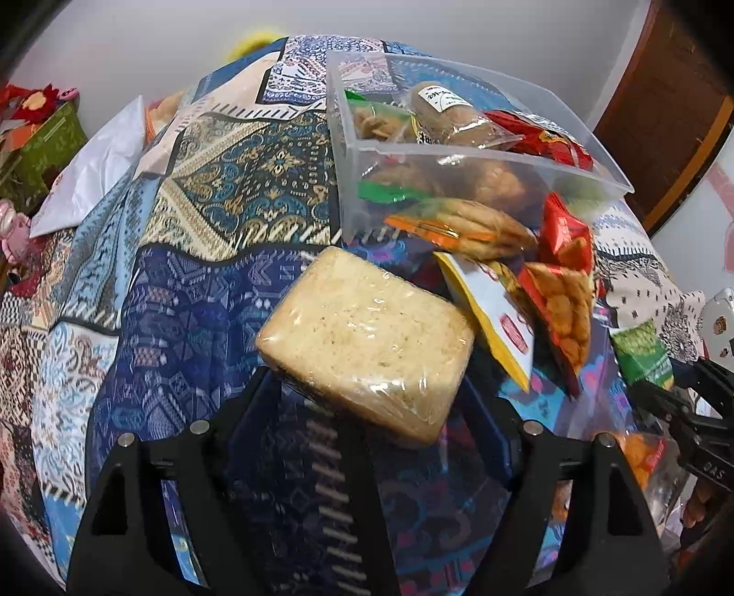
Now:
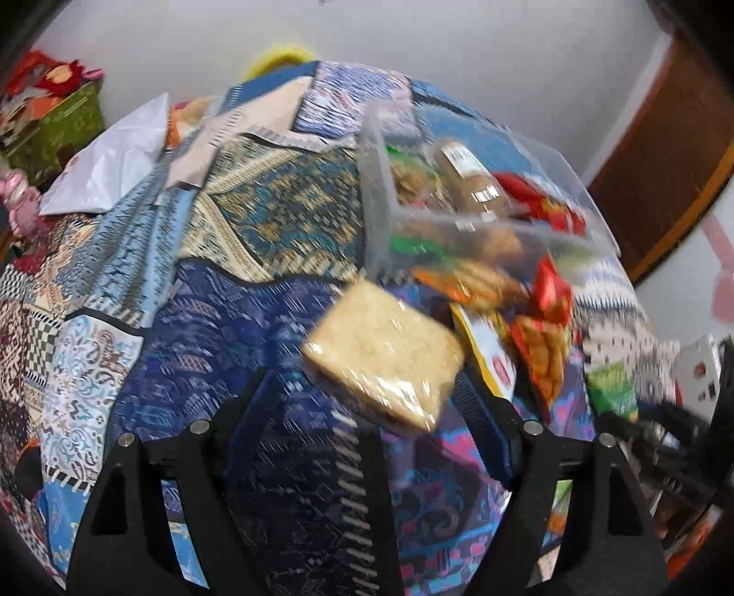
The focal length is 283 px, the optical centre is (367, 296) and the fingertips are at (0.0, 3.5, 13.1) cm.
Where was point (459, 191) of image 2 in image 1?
[439, 128]
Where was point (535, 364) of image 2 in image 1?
[555, 322]
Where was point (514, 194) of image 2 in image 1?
[505, 127]
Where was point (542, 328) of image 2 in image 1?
[560, 275]
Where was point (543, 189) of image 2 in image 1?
[540, 123]
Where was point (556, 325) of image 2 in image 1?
[576, 271]
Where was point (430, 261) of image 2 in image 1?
[410, 206]
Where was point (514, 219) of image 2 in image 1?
[509, 153]
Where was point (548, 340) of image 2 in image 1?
[569, 289]
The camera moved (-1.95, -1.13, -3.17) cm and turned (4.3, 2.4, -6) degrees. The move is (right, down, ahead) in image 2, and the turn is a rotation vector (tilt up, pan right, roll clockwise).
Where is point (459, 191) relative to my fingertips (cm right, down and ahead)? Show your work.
Same point in image 1: (439, 128)
Lens distortion: too large to triangulate
Depth by eye ≈ 19.1 cm
Right of the camera ≈ 6.8 cm
Down from the camera ≈ -7.8 cm
From the fingertips = (right, down, depth) - fingertips = (6.8, -7.8, 19.1) - (0.0, 3.5, 13.1) = (6.8, -11.3, 6.0) cm
Would closing now pinch that exact spot? no
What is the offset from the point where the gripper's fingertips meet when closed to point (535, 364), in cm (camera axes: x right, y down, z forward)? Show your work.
Same point in image 1: (555, 322)
Lens distortion: too large to triangulate
Depth by eye ≈ 14.0 cm
Right of the camera ≈ 9.8 cm
Down from the camera ≈ 4.0 cm
From the fingertips = (right, down, depth) - fingertips = (9.8, 4.0, 14.0) - (0.0, 3.5, 13.1) = (9.8, 0.5, 0.9) cm
Would closing now pinch that exact spot? no
